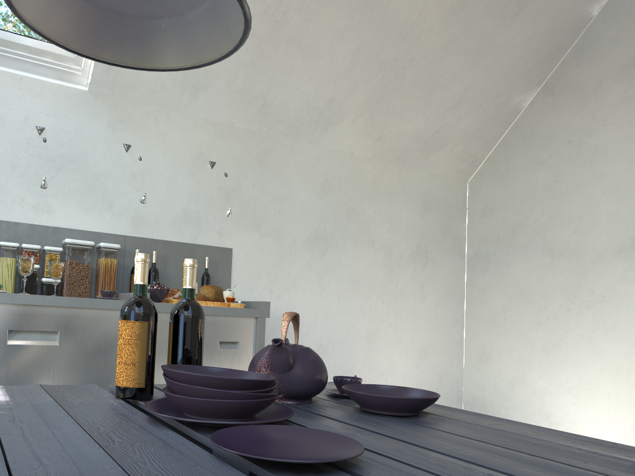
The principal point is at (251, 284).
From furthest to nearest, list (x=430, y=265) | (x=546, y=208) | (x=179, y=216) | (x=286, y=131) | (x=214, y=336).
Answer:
(x=430, y=265)
(x=546, y=208)
(x=286, y=131)
(x=179, y=216)
(x=214, y=336)

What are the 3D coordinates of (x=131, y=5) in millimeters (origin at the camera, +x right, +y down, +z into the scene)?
(-234, -564, 1095)

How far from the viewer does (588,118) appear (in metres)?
4.10

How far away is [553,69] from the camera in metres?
4.36

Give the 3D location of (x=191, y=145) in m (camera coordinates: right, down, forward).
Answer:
(-0.39, -0.95, 3.73)

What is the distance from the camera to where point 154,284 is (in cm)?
305

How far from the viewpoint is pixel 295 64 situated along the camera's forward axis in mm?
3683

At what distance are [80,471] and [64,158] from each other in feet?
9.71

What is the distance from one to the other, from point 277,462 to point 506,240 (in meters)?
4.46

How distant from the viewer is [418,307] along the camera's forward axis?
470 centimetres

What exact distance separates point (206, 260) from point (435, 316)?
2272mm

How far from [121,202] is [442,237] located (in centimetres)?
290

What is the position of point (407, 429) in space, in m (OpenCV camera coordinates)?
(0.31, 0.29, 1.09)

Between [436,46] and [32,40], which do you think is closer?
[32,40]

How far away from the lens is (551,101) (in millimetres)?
4370

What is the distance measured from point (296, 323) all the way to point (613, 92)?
12.6 feet

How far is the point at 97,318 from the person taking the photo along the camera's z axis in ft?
9.35

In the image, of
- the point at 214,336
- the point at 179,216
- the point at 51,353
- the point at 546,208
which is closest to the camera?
the point at 51,353

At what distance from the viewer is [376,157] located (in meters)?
4.49

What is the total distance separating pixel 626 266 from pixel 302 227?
2279 mm

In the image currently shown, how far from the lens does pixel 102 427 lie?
96cm

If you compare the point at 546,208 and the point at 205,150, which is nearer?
the point at 205,150

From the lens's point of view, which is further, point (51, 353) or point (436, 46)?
point (436, 46)
